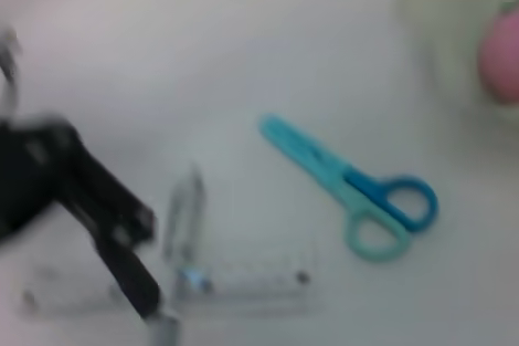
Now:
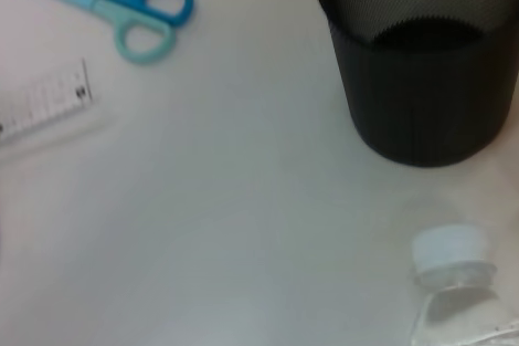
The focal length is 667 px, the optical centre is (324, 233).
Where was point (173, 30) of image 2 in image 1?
[410, 235]
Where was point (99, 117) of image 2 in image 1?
[308, 302]
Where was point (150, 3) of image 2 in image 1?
[391, 201]
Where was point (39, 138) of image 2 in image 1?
[241, 304]
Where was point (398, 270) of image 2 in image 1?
out of view
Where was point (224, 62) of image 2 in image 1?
[454, 285]
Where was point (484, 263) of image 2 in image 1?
out of view
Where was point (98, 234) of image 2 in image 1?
out of view
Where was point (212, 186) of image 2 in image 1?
out of view
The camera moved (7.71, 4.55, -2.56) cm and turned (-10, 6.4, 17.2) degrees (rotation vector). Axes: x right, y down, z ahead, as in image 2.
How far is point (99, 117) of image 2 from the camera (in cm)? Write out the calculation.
In image 1: (308, 302)
Lens distortion: small
With the camera's turn undone = (308, 302) rotated by (10, -6.4, -17.2) degrees = (238, 200)
Shift in x = 238 - 99 = 139 px
Pixels from centre = 238 - 324 = -86 px
Depth = (focal length * move right - pixels from centre * move ahead) / shift = (667 * 7.71 - (-86) * (-2.56)) / 139 = (5142.57 - 220.16) / 139 = 4922.41 / 139 = 35.4 cm
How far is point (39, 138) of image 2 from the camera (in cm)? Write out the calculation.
In image 1: (241, 304)
Lens distortion: small
With the camera's turn undone = (241, 304) rotated by (10, -6.4, -17.2) degrees = (173, 222)
Shift in x = 173 - 39 = 134 px
Pixels from centre = 173 - 324 = -151 px
Depth = (focal length * move right - pixels from centre * move ahead) / shift = (667 * 7.71 - (-151) * (-2.56)) / 134 = (5142.57 - 386.56) / 134 = 4756.01 / 134 = 35.5 cm
